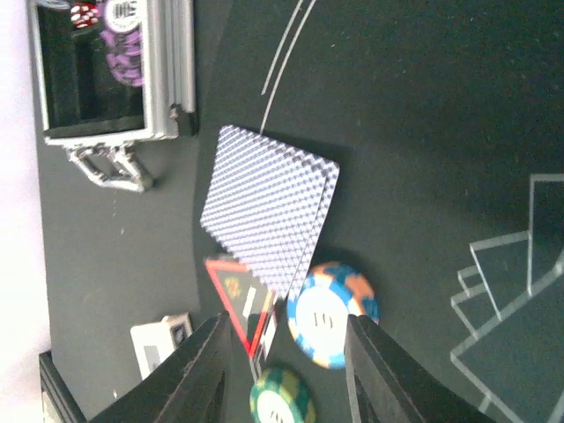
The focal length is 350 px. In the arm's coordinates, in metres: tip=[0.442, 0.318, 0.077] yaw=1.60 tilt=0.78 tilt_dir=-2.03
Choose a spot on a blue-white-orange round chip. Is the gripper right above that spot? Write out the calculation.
Blue-white-orange round chip: pixel (336, 291)
Where the gripper would land: (385, 280)
Offset right in the picture ≈ -0.015 m
Offset up in the picture ≈ -0.005 m
Picture right, in the arm's axes = (cos(yaw), sin(yaw)) = (cos(1.60), sin(1.60)) = (-0.029, 1.000)
Picture up, in the arm's axes = (-sin(yaw), cos(yaw)) = (-1.000, -0.029)
Move = offset right × picture right + offset up × picture up = -0.015 × (-0.029, 1.000) + (-0.005) × (-1.000, -0.029) = (0.005, -0.015) m
Goal = tip + move = (0.442, 0.318) + (0.005, -0.015) = (0.447, 0.303) m
Distance to move = √(0.005² + (-0.015)²) = 0.016 m
Lined up (within 0.02 m)? 0.016 < 0.02, so yes
